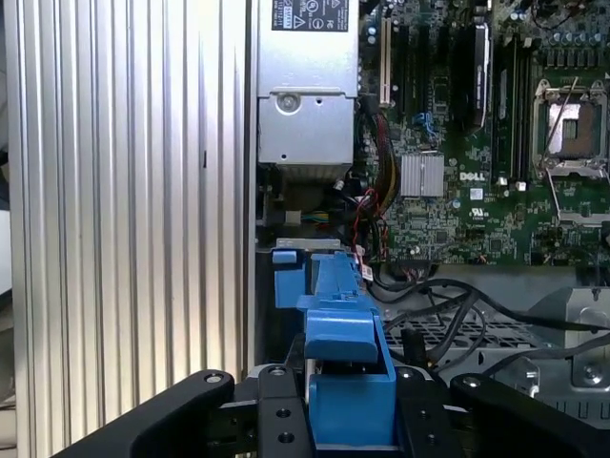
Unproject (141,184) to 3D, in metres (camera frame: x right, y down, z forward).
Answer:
(-0.177, -0.054, 0.409)

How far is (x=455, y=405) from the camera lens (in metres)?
0.12

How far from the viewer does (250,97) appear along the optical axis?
0.816 feet

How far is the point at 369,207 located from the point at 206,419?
0.25m

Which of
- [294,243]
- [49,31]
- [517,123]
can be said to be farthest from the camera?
[49,31]

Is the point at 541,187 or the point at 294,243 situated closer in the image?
the point at 294,243

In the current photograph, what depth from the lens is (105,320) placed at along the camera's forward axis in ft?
1.36

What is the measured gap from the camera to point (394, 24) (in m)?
0.38

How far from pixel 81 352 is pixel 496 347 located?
0.42m

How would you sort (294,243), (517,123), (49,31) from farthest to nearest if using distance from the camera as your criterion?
(49,31) > (517,123) > (294,243)

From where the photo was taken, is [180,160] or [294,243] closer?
[294,243]

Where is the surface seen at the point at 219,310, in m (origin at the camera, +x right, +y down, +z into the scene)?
(-0.093, 0.084, 0.416)

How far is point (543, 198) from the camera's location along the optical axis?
1.296ft

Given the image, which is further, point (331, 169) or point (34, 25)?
point (34, 25)

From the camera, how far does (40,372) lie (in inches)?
16.32

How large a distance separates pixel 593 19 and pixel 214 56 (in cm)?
39.6

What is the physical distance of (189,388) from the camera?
106 mm

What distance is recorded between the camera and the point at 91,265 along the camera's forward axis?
1.351 ft

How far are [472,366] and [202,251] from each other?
288mm

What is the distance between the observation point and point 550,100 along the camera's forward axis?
38.5 centimetres

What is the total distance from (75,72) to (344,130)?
13.21 inches

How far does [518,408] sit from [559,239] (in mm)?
358

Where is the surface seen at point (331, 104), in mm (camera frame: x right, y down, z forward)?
(18, -85, 248)
